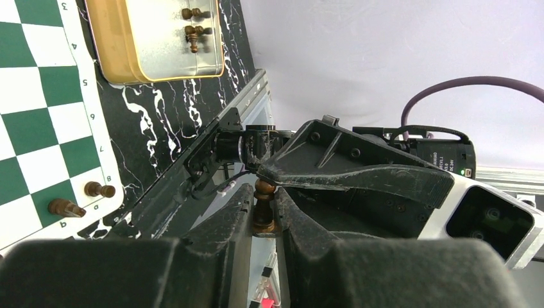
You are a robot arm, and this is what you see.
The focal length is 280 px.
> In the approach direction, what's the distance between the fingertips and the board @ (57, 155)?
It's 9 cm.
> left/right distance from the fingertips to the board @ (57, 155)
Best guess: 21 cm left.
